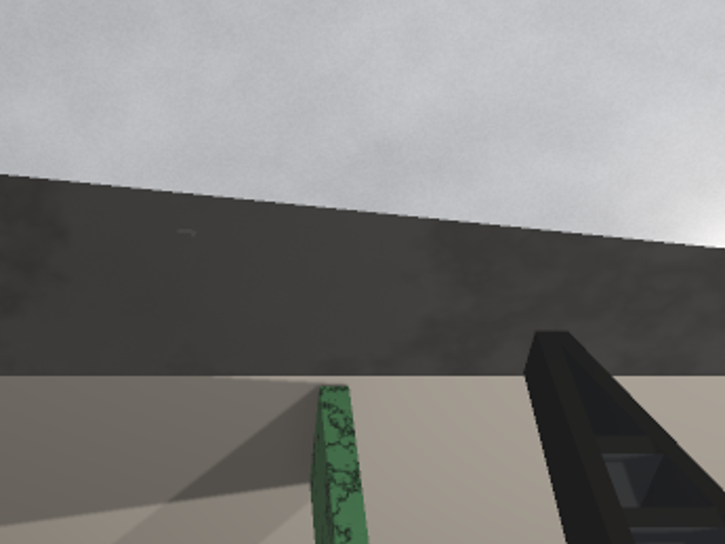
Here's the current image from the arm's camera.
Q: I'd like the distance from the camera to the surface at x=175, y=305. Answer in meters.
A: 0.299 meters
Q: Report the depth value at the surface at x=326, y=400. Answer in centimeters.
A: 173.3 centimeters
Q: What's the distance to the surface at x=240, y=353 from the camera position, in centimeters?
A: 31.5 centimeters
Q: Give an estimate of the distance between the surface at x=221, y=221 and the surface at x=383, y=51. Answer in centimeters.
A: 6.2 centimeters
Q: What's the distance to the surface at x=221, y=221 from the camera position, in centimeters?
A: 28.0 centimeters
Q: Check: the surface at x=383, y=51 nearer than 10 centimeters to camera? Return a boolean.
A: false
